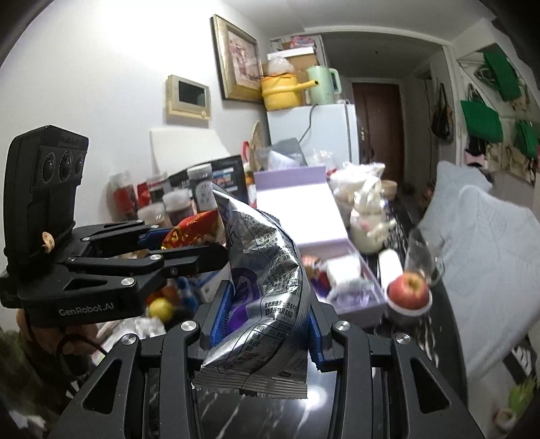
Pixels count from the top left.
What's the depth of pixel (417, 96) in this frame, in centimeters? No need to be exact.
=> 204 centimeters.
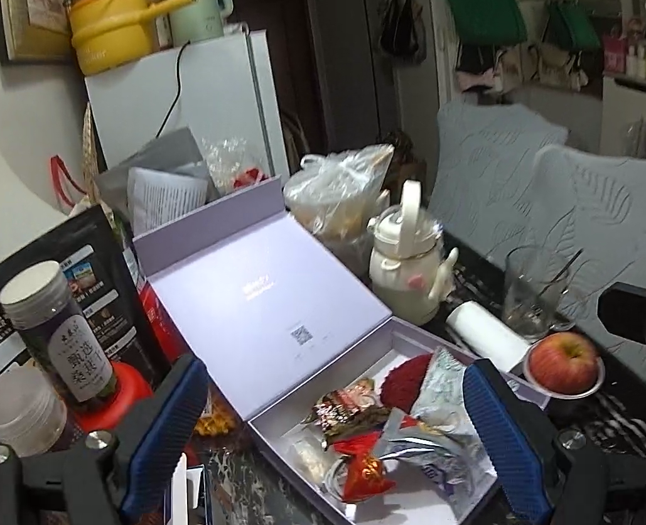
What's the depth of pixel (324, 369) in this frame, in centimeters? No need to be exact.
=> 41 centimeters.
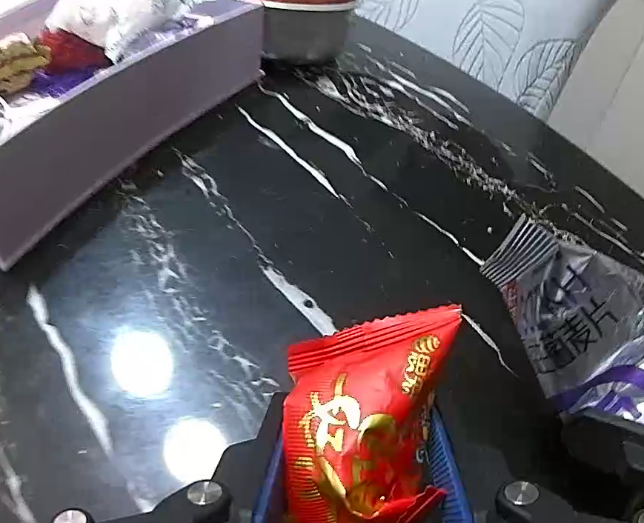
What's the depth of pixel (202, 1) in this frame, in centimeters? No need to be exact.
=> 27 centimeters.
